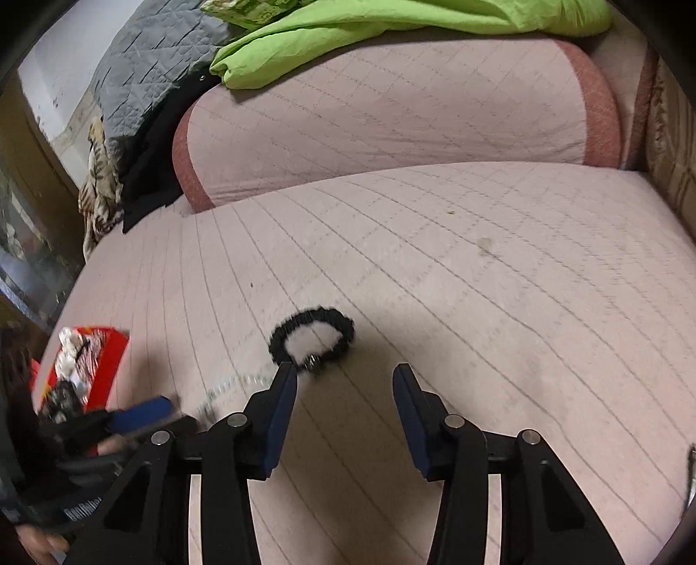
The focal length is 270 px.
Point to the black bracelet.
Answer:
(311, 339)

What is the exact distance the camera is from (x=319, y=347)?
0.180 m

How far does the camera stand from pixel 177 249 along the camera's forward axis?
34.9 centimetres

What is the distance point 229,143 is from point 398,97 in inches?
10.12

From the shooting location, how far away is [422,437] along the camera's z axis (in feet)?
0.236

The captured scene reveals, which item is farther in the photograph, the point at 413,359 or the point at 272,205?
the point at 272,205

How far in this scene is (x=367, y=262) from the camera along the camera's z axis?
8.40 inches

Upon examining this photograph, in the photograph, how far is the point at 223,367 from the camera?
7.61 inches

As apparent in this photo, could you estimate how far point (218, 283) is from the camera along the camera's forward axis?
25.7cm

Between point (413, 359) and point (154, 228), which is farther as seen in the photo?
point (154, 228)

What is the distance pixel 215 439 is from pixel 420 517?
0.370ft

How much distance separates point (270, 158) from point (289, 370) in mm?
344

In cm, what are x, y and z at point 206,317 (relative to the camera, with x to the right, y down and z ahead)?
(-13.2, 1.6, 23.3)

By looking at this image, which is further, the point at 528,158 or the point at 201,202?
the point at 201,202

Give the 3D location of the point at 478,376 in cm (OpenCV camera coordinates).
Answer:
(7.8, 4.4, 13.7)

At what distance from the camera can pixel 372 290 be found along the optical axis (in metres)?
0.195

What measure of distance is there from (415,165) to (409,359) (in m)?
0.269

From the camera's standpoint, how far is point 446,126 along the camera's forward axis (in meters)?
0.263
